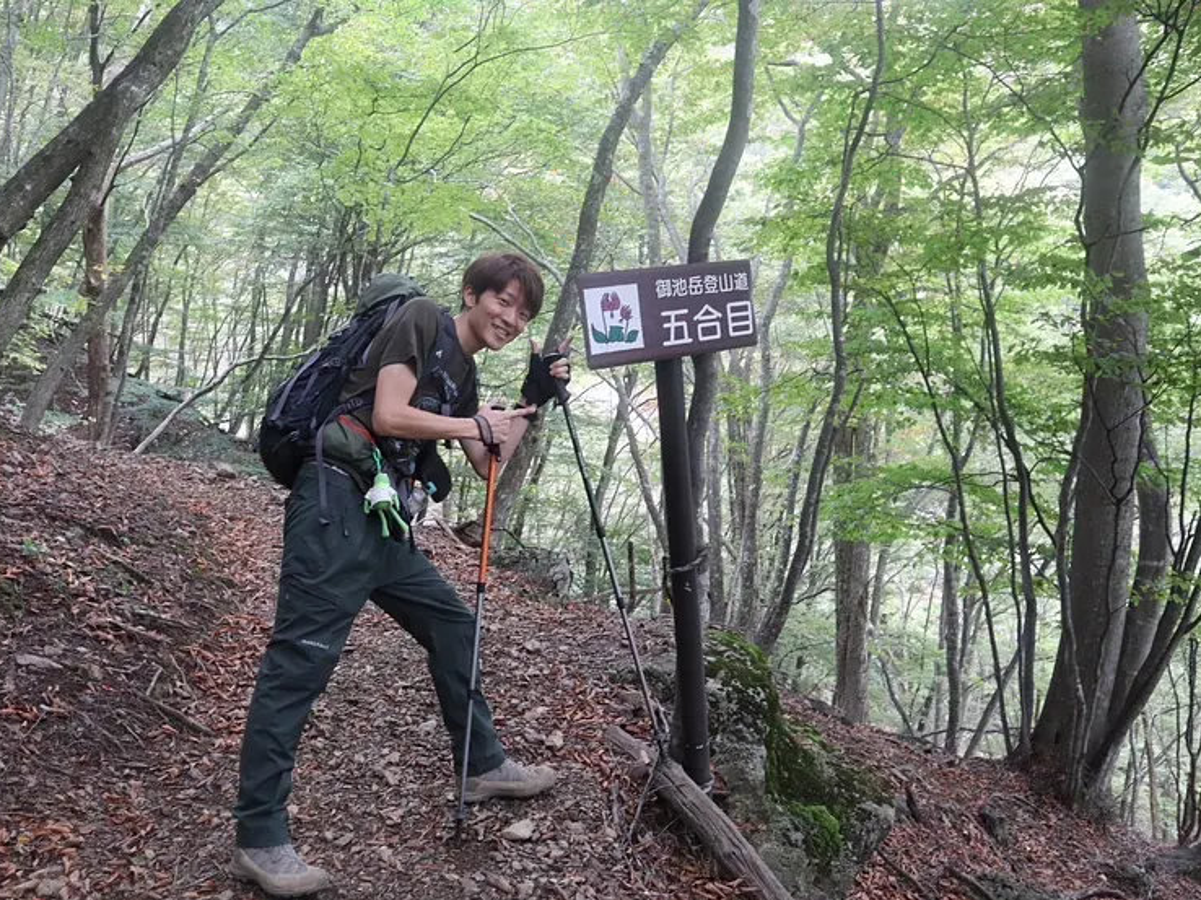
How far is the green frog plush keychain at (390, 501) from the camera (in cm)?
296.7
